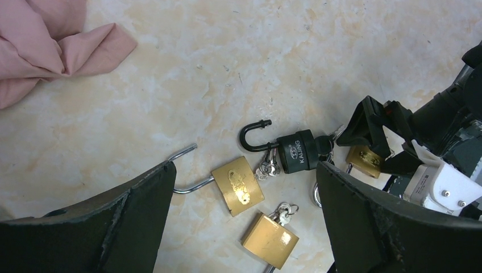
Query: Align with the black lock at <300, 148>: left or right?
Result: To line up with the black lock at <300, 148>, the gripper must shift right.
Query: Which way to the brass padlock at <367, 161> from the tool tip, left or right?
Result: With the gripper as reference, the brass padlock at <367, 161> sits to the right.
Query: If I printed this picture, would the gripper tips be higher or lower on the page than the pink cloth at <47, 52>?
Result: The gripper tips are lower in the picture.
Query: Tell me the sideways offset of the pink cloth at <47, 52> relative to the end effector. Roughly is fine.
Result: The lateral move that lines the hand up with the pink cloth is 201 mm to the left.
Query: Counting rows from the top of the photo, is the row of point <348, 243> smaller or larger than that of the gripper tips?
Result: The row number is larger for point <348, 243>.
